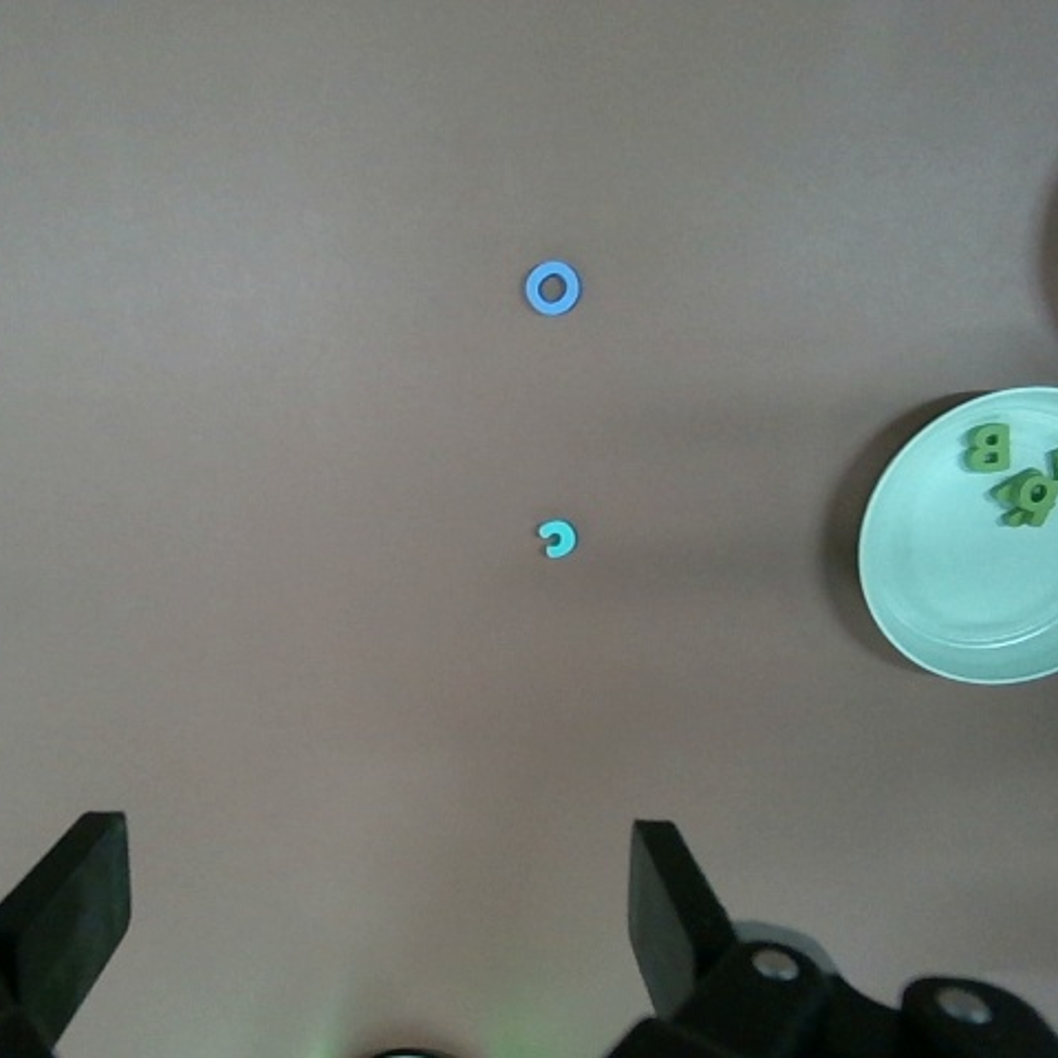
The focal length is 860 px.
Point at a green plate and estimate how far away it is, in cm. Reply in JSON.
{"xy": [988, 600], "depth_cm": 57.6}
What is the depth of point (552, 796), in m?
0.624
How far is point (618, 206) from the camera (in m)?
0.530
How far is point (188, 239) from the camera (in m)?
0.541
